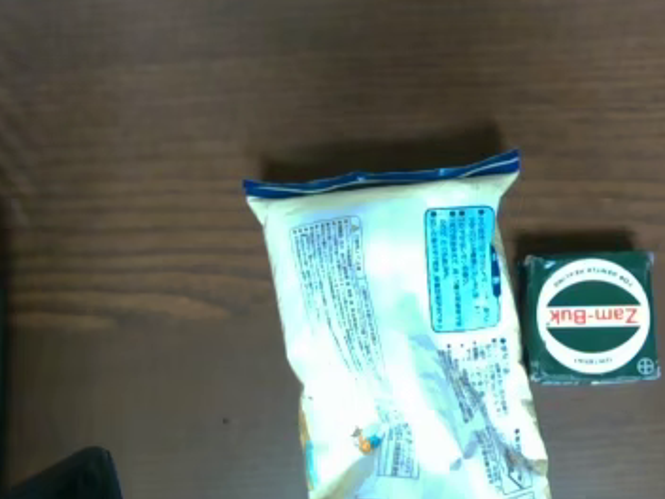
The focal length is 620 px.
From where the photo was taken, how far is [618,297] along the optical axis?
282 mm

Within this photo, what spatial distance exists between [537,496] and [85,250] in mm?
261

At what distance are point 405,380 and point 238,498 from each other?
114 millimetres

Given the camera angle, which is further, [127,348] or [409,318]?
[127,348]

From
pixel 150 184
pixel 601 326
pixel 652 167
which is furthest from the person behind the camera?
pixel 150 184

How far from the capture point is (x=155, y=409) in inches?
12.95

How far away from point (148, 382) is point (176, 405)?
0.019 meters

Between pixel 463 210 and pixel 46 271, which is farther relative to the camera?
pixel 46 271

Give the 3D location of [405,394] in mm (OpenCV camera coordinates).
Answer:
(33, 65, 273)

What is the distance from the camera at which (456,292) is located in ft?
0.935

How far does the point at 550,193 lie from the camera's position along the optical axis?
0.318 meters

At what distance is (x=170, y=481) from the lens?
1.059ft

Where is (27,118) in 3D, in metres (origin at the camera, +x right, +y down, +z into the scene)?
(-0.165, -0.072, 0.360)

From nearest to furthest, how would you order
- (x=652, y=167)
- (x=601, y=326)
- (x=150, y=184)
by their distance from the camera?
(x=601, y=326)
(x=652, y=167)
(x=150, y=184)

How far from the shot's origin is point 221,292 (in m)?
0.333

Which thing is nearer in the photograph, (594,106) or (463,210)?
(463,210)

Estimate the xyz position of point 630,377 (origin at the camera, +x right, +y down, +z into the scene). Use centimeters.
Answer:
(14.3, 6.1, 27.8)

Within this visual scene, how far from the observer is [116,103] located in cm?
35.5

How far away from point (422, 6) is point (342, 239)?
5.84 inches

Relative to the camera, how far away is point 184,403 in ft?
1.074

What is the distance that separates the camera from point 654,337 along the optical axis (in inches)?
10.94

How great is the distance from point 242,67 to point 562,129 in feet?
0.584

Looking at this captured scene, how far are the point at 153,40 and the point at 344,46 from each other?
10.6cm
